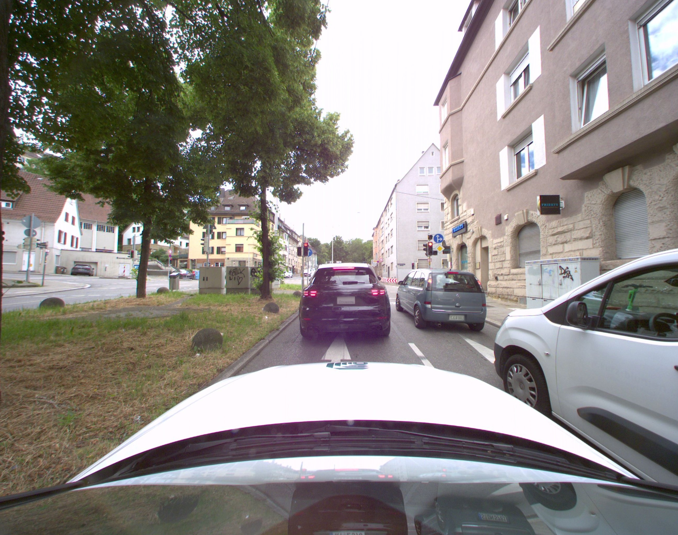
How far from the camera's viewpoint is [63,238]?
33.6m

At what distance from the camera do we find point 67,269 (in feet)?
109

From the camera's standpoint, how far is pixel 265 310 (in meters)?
7.85

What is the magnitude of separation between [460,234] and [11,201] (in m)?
16.4

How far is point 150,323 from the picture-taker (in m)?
5.27

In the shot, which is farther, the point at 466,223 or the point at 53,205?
the point at 53,205

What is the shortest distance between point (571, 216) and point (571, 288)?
24.6 feet

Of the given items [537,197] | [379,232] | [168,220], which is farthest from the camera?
[379,232]

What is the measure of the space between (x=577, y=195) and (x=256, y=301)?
1100cm

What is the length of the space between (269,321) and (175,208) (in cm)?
574

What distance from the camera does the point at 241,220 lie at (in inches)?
1871

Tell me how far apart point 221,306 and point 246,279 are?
12.9 ft

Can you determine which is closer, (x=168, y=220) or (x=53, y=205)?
(x=168, y=220)

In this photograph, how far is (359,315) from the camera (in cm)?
488

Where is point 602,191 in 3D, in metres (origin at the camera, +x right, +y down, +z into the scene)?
(6.91, -1.97, 6.78)

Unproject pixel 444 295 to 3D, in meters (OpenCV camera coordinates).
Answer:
(2.47, 0.71, 6.22)

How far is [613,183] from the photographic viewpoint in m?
6.40

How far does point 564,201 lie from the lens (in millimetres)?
8015

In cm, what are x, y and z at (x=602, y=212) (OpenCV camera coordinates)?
(699, -142, 685)

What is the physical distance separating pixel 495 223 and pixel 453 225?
184 inches

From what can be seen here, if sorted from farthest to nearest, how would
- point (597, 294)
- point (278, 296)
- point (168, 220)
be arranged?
point (278, 296) → point (168, 220) → point (597, 294)

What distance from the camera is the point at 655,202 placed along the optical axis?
18.3ft
